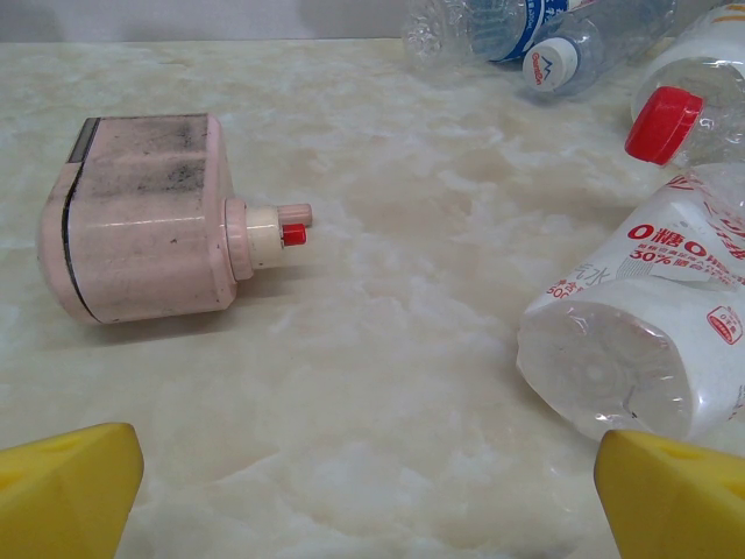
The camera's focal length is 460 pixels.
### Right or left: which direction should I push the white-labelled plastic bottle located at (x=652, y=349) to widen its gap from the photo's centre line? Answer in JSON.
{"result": "right"}

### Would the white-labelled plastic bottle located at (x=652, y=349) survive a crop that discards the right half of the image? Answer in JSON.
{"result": "no"}

